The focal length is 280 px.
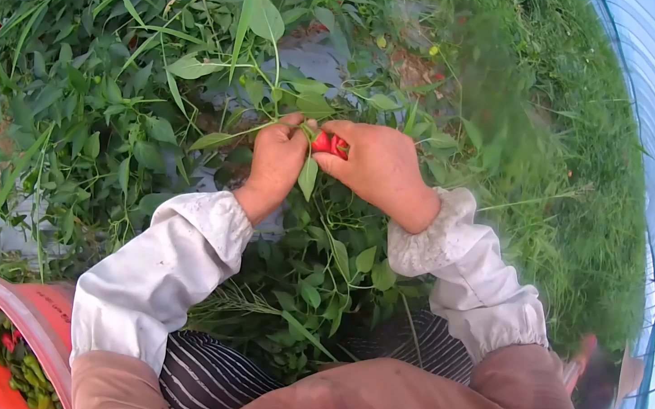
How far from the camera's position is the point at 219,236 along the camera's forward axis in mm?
261

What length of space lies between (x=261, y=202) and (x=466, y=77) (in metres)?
0.737

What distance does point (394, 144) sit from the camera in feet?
0.916

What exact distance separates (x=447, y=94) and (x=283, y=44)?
529mm

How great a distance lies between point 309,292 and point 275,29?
0.325 metres

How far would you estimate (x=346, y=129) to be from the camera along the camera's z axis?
0.289 metres

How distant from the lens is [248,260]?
49.6 centimetres

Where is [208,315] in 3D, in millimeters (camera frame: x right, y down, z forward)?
(-230, 215, 471)

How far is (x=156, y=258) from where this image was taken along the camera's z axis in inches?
8.78

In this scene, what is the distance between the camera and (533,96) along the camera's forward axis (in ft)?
3.186

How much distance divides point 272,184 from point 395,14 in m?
0.749

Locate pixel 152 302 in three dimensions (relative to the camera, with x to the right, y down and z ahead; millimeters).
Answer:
(-160, 89, 207)

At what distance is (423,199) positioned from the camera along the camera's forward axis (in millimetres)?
271

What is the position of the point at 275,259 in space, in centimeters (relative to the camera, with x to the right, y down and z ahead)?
(-9.0, 9.7, 47.6)

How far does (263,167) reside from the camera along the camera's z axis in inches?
12.24

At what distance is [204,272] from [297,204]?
17.4cm

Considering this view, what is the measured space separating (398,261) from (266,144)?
0.199m

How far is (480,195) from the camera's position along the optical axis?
22.92 inches
